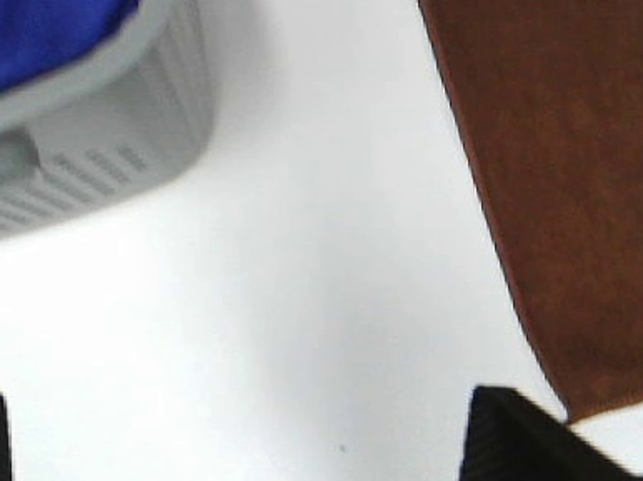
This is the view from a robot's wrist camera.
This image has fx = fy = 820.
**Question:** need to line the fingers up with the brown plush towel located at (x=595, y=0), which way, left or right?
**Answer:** right

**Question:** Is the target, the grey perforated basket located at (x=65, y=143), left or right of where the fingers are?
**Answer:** left

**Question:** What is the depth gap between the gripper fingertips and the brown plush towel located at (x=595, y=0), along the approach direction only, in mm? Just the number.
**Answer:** 333

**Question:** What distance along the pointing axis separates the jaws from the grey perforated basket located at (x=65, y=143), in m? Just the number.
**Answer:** 0.170

